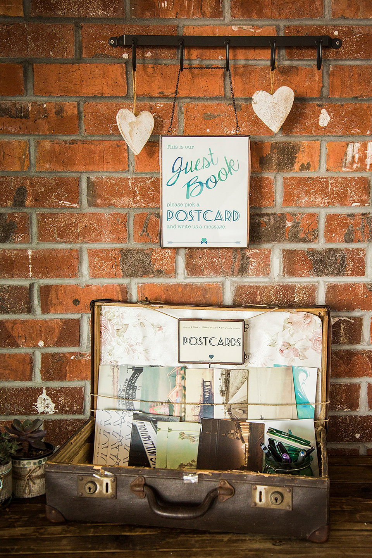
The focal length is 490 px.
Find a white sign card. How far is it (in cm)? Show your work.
Position in the image: (205, 190)
Opposite edges: (205, 136), (205, 247)
Size in pixels = 247 - 136 = 111 px
True size ≈ 25.0 cm
Depth = focal length × true size / size in pixels = 490 × 25.0 / 111 = 110.4 cm
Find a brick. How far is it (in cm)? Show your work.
Position in the image: (108, 30)
Opposite edges: (81, 39), (176, 49)
Size in pixels = √((176 - 81)² + (49 - 39)²) = 96 px
True size ≈ 21.5 cm
Depth = focal length × true size / size in pixels = 490 × 21.5 / 96 = 109.7 cm
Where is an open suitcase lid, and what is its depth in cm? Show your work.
Position in the image: (259, 338)
Opposite edges: (92, 332), (329, 345)
Size in pixels = √((329 - 92)² + (345 - 332)²) = 237 px
True size ≈ 54.0 cm
Depth = focal length × true size / size in pixels = 490 × 54.0 / 237 = 111.6 cm
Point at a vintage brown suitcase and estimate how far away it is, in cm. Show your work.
Position in the image: (201, 486)
Opposite edges: (47, 484), (324, 452)
Size in pixels = √((324 - 47)² + (484 - 452)²) = 279 px
True size ≈ 52.6 cm
Depth = focal length × true size / size in pixels = 490 × 52.6 / 279 = 92.4 cm
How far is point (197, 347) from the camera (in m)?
1.101
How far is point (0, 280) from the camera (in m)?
1.142
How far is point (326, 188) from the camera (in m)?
1.131
